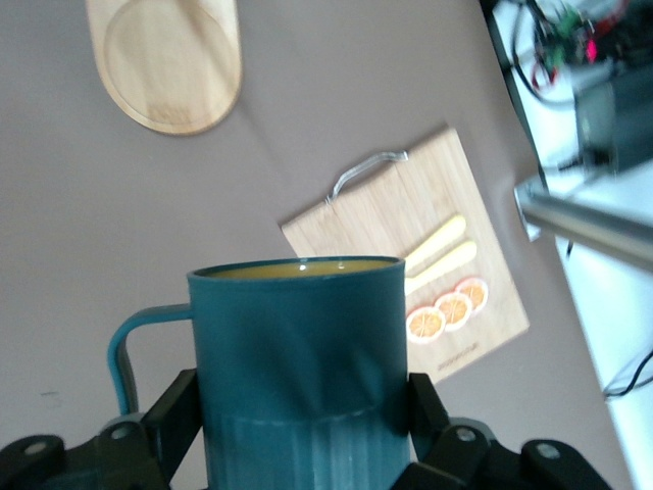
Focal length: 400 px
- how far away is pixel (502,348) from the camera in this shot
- 616 millimetres
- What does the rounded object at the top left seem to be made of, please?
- It seems to be made of light-coloured wood.
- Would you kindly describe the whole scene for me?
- A black gripper is around a teal mug with a yellow interior, above a grey-brown surface. Behind it are a rounded wooden piece and a rectangular wooden board with a metal handle, decorated with two pale yellow utensil shapes and three orange slices. Cables, electronics and a metal bar can be seen on a white surface at the right.
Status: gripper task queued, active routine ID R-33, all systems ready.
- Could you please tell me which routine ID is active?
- R-33
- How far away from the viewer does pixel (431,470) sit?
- 87 millimetres
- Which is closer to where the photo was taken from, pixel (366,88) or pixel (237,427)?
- Pixel (237,427)
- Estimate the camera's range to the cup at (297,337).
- 112 millimetres
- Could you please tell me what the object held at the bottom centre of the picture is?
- A teal mug
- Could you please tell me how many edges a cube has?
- 12 edges
